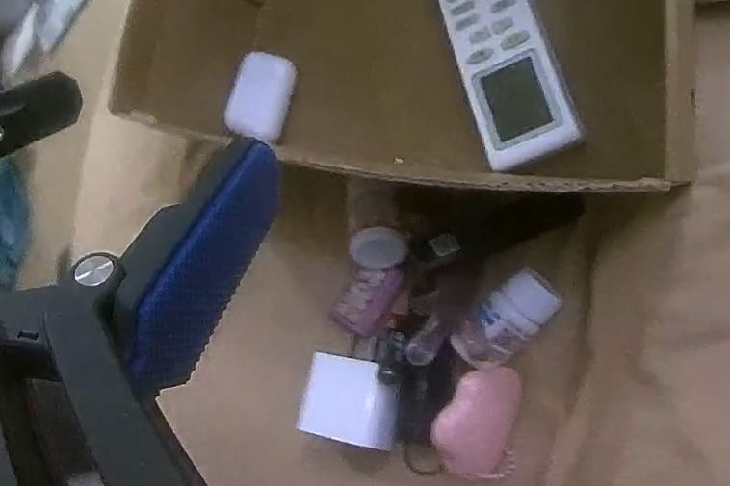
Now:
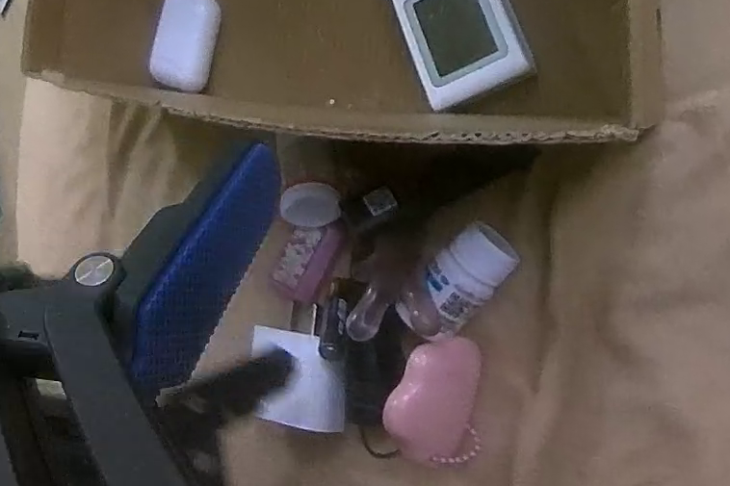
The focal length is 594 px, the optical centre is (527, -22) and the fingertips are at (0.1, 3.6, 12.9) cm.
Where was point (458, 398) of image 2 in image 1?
[499, 421]
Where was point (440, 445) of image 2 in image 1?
[481, 462]
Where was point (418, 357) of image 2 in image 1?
[467, 382]
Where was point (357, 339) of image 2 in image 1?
[416, 363]
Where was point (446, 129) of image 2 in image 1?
[504, 181]
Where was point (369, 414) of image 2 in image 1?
[417, 433]
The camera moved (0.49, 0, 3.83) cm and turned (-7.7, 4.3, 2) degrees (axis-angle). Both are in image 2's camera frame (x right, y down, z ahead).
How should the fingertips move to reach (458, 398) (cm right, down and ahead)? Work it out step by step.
Match in image 1: (499, 421)
Lens distortion: too large to triangulate
Depth by eye: about 18.0 cm
Right of the camera: about -2.6 cm
Down from the camera: about 15.7 cm
From the fingertips = (right, down, depth) - fingertips = (-2.6, 15.7, 18.0) - (0.1, 3.6, 12.9) = (-2.7, 12.1, 5.1) cm
If I closed now, would that point be between the fingertips? no
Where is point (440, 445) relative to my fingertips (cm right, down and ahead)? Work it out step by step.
Match in image 1: (481, 462)
Lens distortion: too large to triangulate
Depth by eye: about 16.9 cm
Right of the camera: about -3.3 cm
Down from the camera: about 17.4 cm
From the fingertips = (right, down, depth) - fingertips = (-3.3, 17.4, 16.9) - (0.1, 3.6, 12.9) = (-3.4, 13.8, 4.0) cm
If I closed now, would that point be between the fingertips? no
